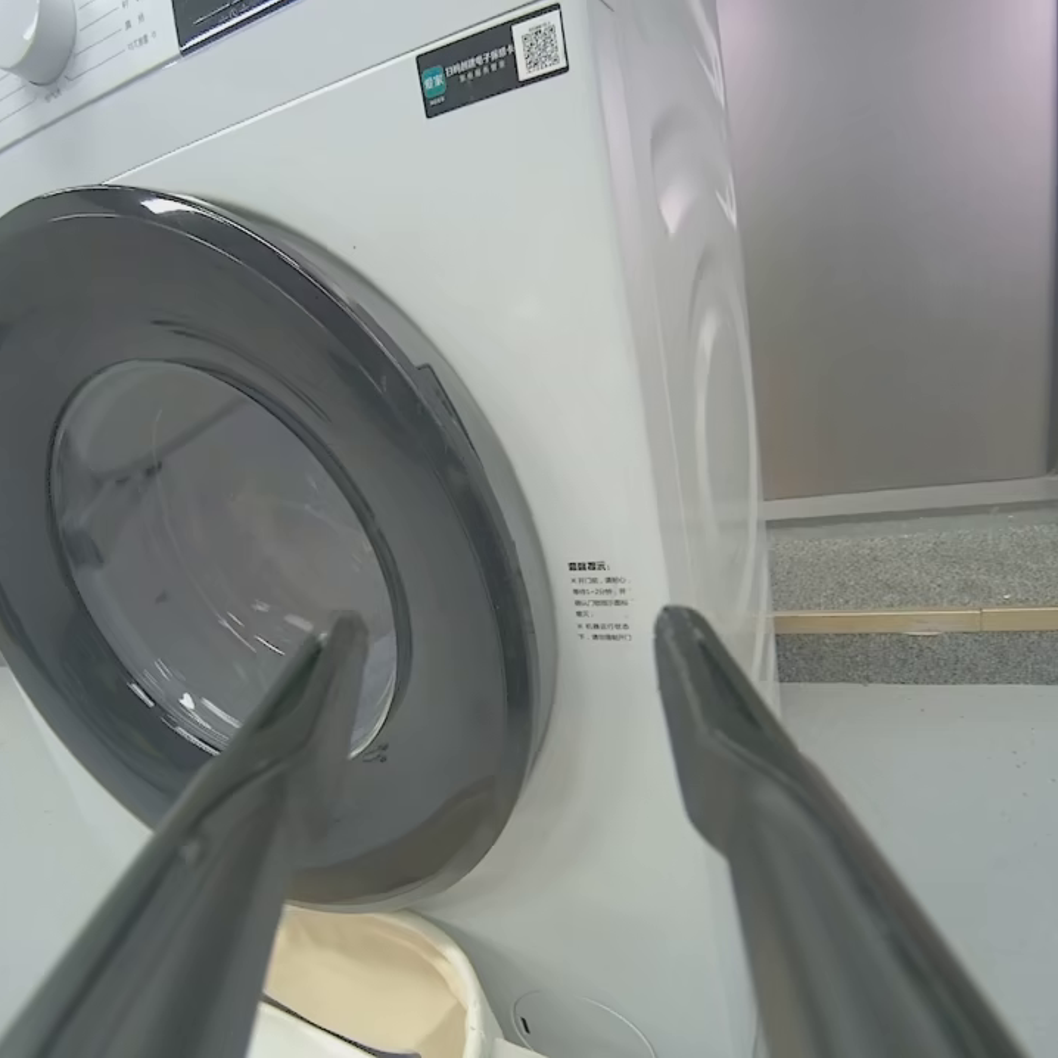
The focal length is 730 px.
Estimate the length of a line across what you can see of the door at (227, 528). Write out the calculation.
Actual span ≈ 46.7 cm
Endpoints: (45, 196), (424, 887)
Apparent span = √((424 − 45)² + (887 − 196)²) = 788 px
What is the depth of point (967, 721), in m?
0.90
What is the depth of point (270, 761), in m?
0.08
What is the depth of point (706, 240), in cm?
50.8
